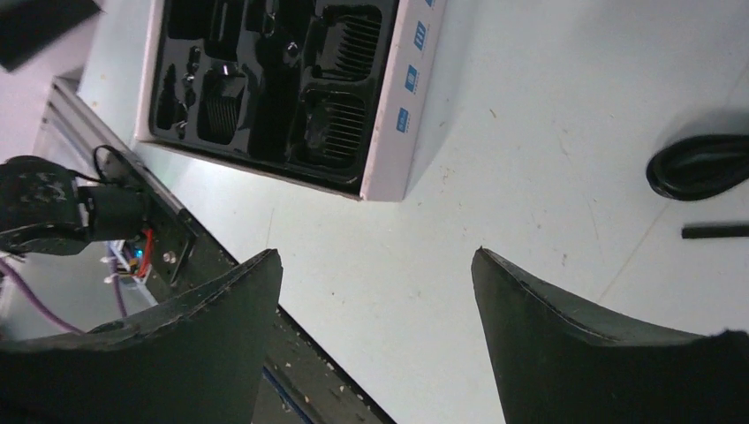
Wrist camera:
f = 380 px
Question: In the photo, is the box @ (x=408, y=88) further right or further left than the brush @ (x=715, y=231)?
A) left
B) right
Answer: A)

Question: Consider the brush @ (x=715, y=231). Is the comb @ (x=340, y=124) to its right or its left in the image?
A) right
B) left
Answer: B)

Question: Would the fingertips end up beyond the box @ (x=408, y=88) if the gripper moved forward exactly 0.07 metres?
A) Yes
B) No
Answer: B)

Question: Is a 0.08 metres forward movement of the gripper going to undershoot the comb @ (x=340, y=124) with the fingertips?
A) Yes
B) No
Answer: A)

